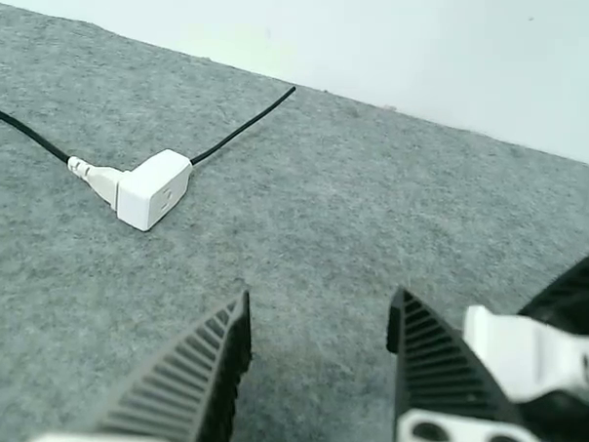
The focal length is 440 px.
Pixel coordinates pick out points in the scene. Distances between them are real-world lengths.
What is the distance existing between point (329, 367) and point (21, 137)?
186mm

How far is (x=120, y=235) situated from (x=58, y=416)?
7.8 centimetres

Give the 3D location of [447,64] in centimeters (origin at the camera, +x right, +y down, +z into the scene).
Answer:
(13.0, -13.3, 38.3)

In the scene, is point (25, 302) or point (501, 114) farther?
point (501, 114)

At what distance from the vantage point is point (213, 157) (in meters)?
0.251

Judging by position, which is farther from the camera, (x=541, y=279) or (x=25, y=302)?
(x=541, y=279)

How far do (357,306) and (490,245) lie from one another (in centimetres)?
11.3

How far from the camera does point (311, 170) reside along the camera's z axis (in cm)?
26.9

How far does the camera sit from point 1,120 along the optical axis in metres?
0.223

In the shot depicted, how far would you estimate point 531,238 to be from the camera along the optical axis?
299 mm

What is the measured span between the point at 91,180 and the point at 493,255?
9.10 inches

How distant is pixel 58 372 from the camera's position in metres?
0.163

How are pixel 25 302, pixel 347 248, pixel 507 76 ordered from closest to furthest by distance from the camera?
pixel 25 302
pixel 347 248
pixel 507 76

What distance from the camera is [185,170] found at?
22.0cm

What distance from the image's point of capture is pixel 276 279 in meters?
0.212

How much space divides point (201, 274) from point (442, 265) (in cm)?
13.6

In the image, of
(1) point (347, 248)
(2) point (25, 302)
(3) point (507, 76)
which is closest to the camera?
(2) point (25, 302)

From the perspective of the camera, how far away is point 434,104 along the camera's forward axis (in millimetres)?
408

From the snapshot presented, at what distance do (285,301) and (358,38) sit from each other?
258 millimetres

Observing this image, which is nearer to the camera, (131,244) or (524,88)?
(131,244)

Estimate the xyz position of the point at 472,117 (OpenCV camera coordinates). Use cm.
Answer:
(16.5, -9.6, 41.5)

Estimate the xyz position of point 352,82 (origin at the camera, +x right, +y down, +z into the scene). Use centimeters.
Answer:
(5.2, -12.4, 39.7)

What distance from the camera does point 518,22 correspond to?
1.172 feet
